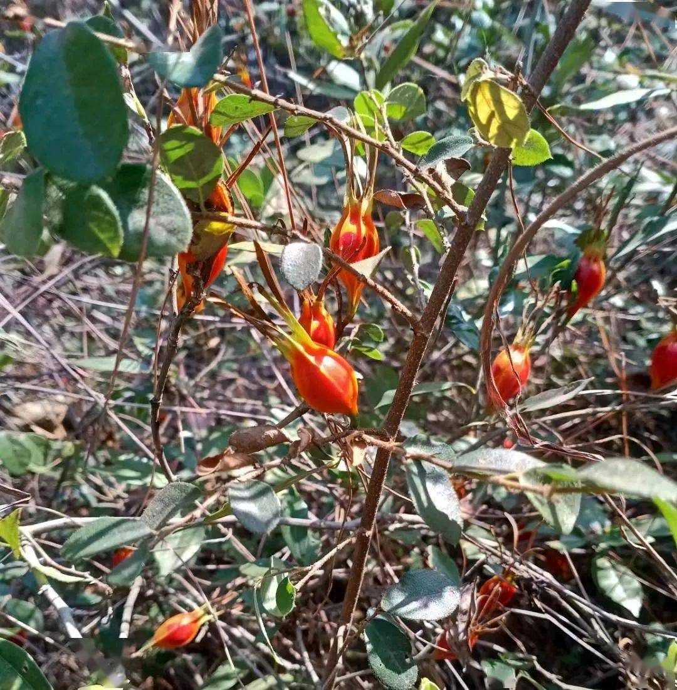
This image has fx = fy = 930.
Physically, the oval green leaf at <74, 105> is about 3.2 centimeters in length.
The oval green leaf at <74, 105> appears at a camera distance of 19.2 centimeters.
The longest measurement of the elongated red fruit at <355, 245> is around 3.4 centimeters.
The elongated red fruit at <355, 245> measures 1.5 centimeters across.
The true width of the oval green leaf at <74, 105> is 2.2 centimeters.
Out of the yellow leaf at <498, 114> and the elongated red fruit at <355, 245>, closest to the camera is the yellow leaf.
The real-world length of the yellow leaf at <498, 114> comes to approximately 1.8 centimeters.
